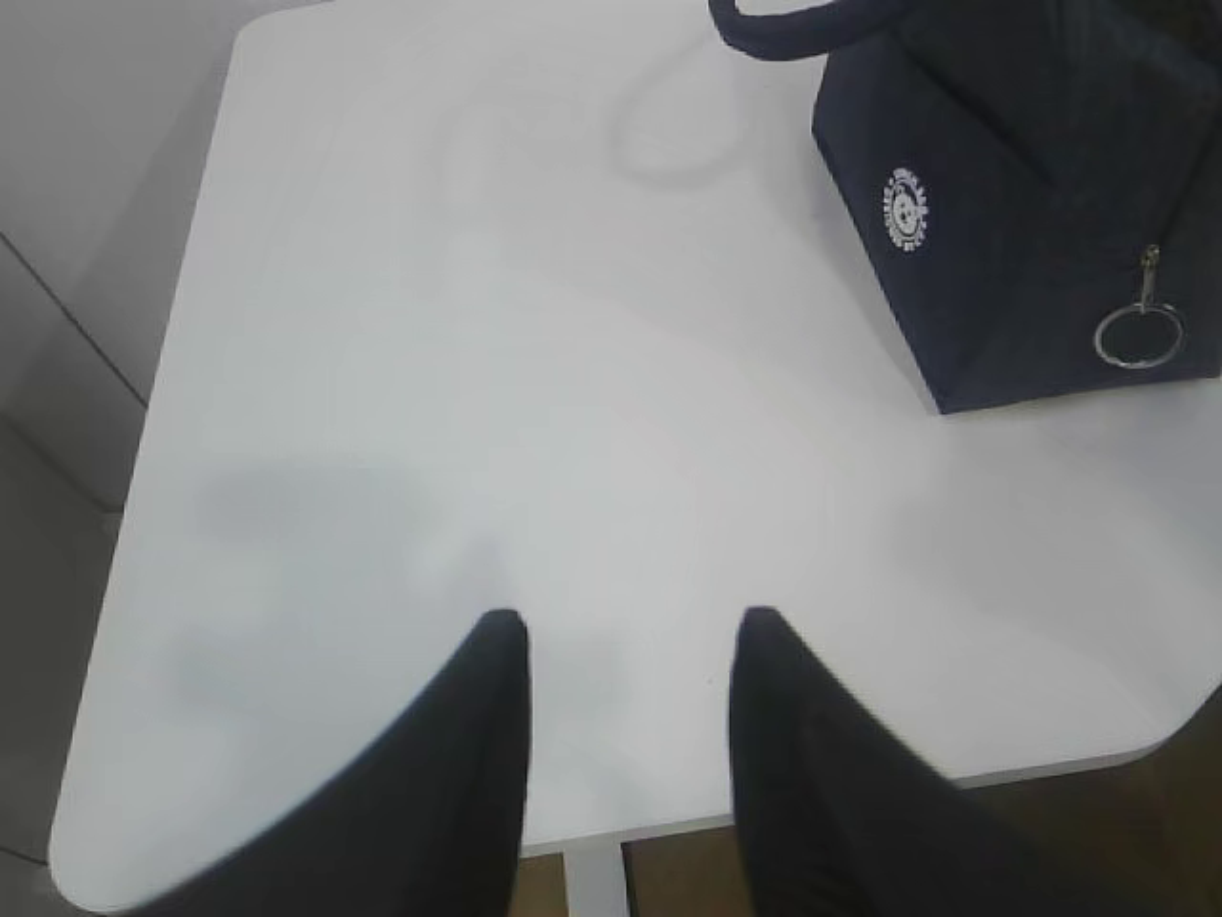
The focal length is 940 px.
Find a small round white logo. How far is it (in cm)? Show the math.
Position in the image: (905, 205)
Edges: (905, 169), (905, 251)
Apparent span = 251 - 169 = 82 px
Real span ~ 3.2 cm
Distance from the camera = focal length * real span / apparent span = 940 * 3.2 / 82 = 36.7 cm
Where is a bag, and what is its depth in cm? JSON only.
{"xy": [1020, 148], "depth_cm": 29.8}
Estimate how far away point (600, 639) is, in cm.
35.1
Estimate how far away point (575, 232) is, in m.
0.479
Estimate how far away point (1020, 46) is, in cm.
28.3
